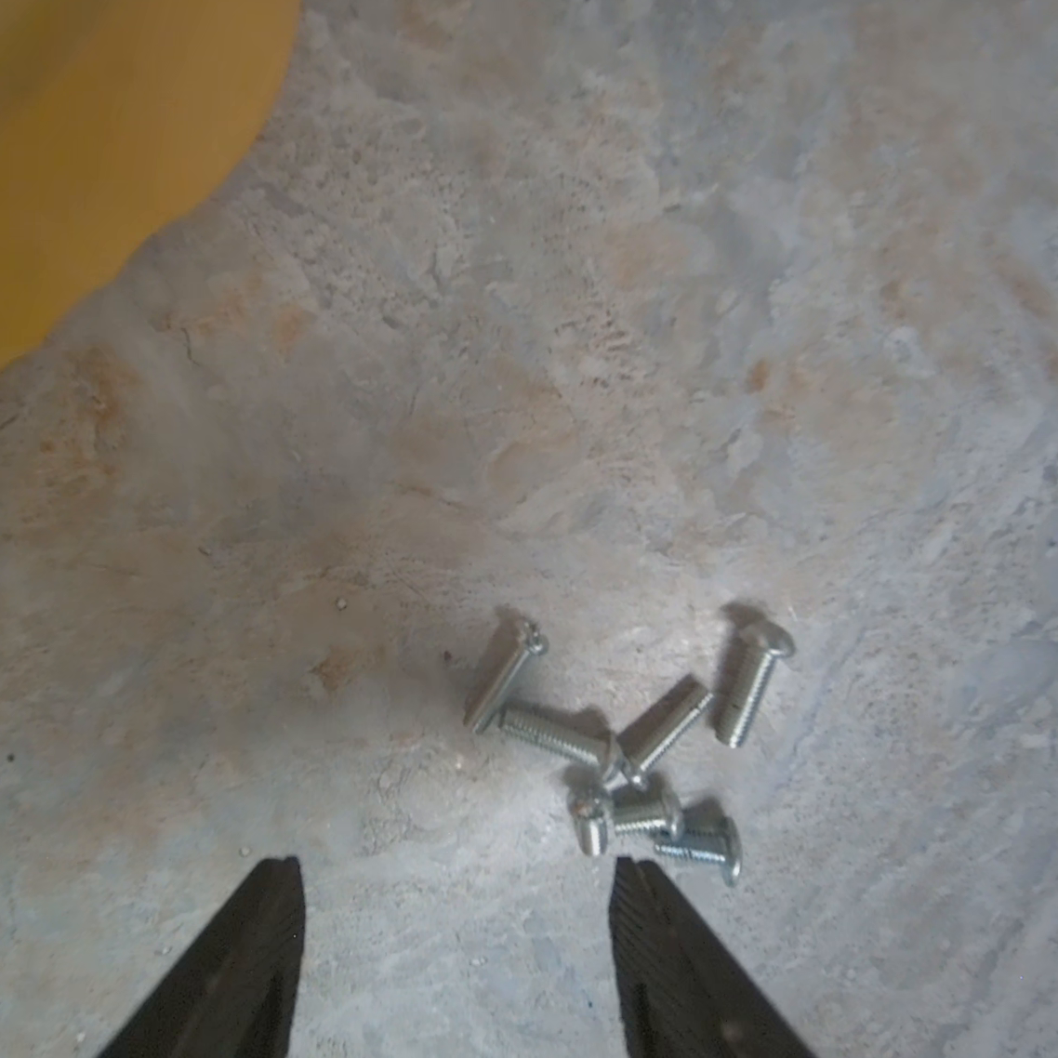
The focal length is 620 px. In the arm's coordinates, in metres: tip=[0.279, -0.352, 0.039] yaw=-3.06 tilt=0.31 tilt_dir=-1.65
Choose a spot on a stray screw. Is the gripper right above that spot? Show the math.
Stray screw: pixel (537, 730)
Spot straight below the gripper: (456, 787)
Gap right in the picture ≈ 0.016 m
Gap up in the picture ≈ 0.011 m
Picture right, in the arm's axes = (cos(yaw), sin(yaw)) = (cos(-3.06), sin(-3.06)) = (-0.997, -0.082)
Picture up, in the arm's axes = (-sin(yaw), cos(yaw)) = (0.082, -0.997)
Move = gap right × picture right + gap up × picture up = 0.016 × (-0.997, -0.082) + 0.011 × (0.082, -0.997) = (-0.015, -0.012) m
Goal = tip + move = (0.279, -0.352) + (-0.015, -0.012) = (0.264, -0.364) m
Distance to move = √((-0.015)² + (-0.012)²) = 0.019 m
Lined up (within 0.02 m)? 0.019 < 0.02, so yes
